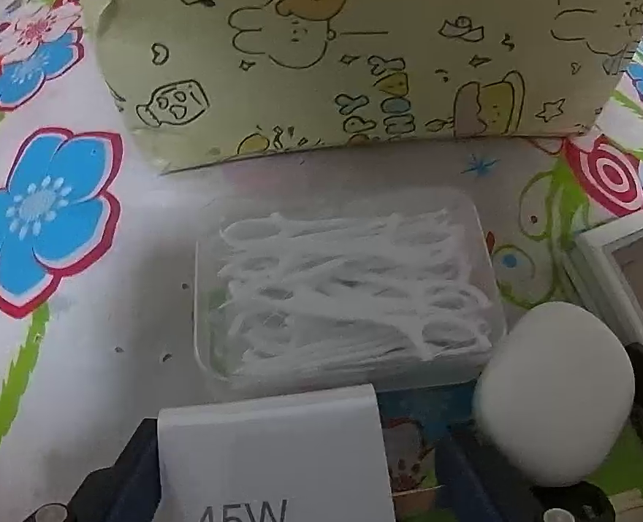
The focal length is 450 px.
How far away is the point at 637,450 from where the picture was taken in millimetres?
116

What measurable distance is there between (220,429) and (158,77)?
4.07 inches

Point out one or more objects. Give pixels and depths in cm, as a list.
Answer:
- patterned fabric bin (353, 17): 11.7 cm

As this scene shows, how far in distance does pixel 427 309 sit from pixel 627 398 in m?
0.069

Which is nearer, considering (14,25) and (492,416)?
(492,416)

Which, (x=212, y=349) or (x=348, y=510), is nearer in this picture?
(x=348, y=510)

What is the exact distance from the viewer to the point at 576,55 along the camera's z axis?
0.137 metres

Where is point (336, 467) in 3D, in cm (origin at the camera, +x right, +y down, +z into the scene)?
(0.4, 4.7, 9.5)

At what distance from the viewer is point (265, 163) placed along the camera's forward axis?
17.3 centimetres

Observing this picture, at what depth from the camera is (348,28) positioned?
121 millimetres

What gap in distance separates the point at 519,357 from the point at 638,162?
15.7cm

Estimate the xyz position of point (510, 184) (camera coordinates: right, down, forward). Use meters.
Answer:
(0.079, -0.033, 0.174)

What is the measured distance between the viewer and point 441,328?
0.120 metres

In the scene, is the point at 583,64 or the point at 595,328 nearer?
the point at 595,328

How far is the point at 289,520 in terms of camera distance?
8.9cm

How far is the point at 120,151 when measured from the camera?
7.00 inches

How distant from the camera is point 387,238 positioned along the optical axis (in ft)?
0.454

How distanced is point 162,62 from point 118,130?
0.260 feet
